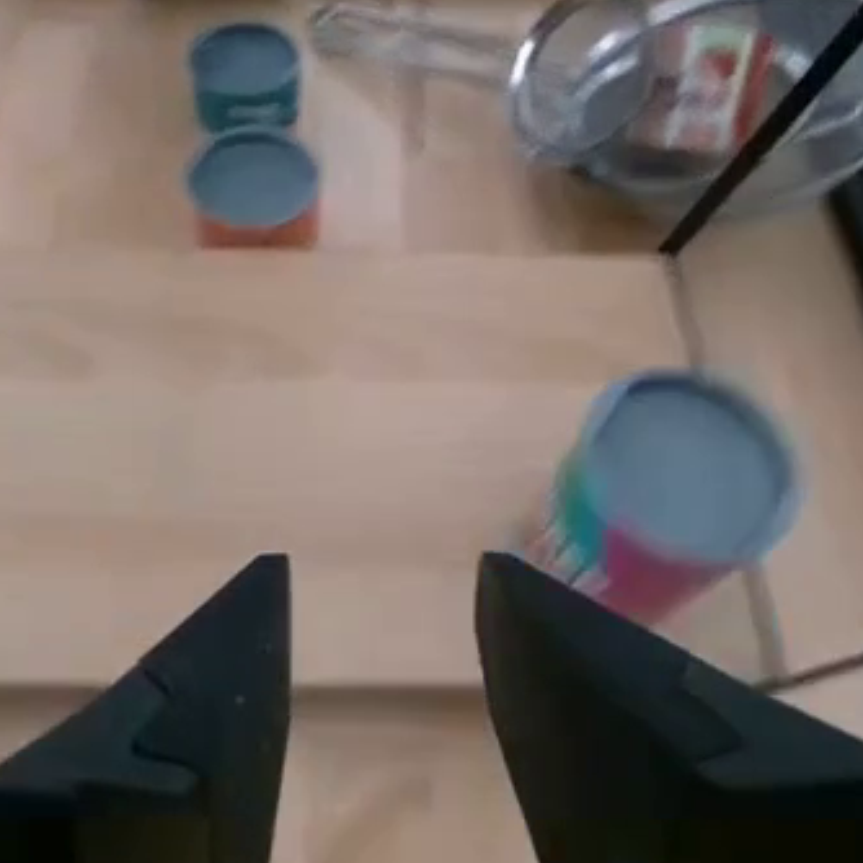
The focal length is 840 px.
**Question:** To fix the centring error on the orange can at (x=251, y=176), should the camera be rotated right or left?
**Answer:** Left.

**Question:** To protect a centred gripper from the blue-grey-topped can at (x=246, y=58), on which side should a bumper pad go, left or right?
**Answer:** Left.

